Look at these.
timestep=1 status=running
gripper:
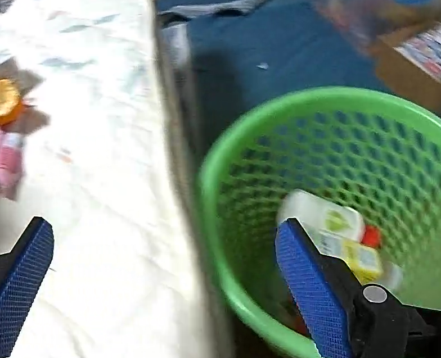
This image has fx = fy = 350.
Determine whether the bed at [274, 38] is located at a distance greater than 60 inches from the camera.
No

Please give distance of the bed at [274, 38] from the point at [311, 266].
Approximately 37.5 inches

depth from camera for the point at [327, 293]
Approximately 3.3 inches

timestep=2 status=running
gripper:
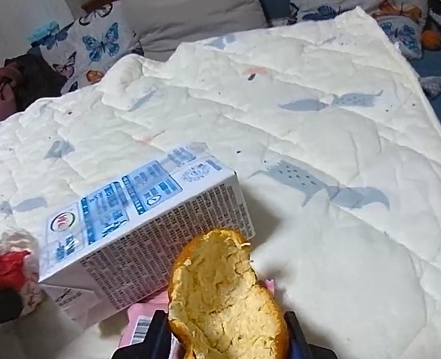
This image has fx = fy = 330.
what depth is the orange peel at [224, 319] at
Approximately 4.3 inches

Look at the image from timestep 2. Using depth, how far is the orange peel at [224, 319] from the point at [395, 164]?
Approximately 6.2 inches

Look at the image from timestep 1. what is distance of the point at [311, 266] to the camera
Approximately 3.7 inches

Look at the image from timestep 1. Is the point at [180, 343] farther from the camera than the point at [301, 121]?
No

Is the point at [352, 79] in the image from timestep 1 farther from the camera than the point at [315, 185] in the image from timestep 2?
Yes

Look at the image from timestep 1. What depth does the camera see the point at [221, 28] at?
Approximately 39.3 inches

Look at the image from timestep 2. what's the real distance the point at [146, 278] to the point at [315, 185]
Approximately 4.6 inches

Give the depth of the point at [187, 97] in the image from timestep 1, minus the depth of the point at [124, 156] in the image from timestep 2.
20.5 inches

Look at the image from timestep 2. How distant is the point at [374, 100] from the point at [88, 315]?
Approximately 10.6 inches

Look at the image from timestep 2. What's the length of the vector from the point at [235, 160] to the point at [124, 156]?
Approximately 4.4 inches

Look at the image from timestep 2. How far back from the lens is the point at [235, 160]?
Approximately 9.5 inches

